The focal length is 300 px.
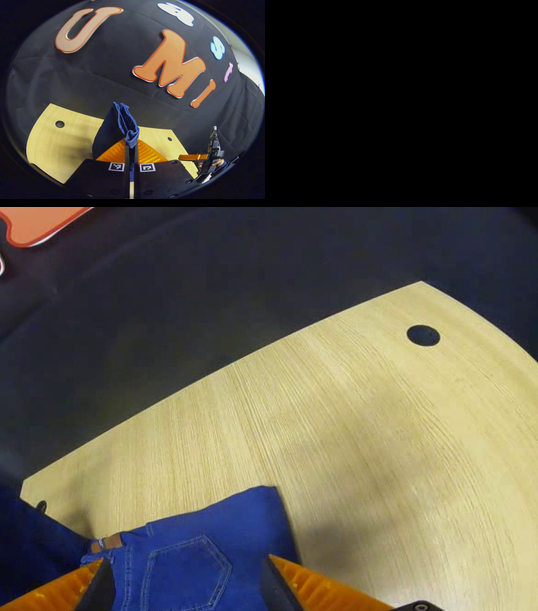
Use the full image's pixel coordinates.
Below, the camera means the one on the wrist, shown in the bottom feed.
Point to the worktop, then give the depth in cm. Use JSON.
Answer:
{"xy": [371, 452], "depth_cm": 35.2}

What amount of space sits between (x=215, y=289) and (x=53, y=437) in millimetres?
478

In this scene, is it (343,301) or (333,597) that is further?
(343,301)

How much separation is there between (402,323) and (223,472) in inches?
16.84

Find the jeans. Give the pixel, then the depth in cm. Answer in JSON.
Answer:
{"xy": [186, 580], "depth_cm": 26.9}

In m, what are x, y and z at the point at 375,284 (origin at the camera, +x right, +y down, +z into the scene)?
(0.223, -0.268, 0.501)

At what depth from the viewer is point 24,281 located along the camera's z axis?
0.24 meters

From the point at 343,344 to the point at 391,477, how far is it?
0.894ft

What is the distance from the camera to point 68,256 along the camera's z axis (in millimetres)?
252

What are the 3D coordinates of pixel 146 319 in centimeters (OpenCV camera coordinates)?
(-16.8, -15.2, 38.5)

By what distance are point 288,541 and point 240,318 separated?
369 millimetres

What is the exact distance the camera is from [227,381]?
1.752 feet

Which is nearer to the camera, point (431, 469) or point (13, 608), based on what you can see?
point (13, 608)

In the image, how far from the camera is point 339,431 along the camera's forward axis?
388 millimetres

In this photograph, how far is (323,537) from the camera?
0.30 meters

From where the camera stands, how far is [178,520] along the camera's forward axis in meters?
0.34

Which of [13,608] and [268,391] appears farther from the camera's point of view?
[268,391]

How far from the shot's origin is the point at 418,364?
1.358ft

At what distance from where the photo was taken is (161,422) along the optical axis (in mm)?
531
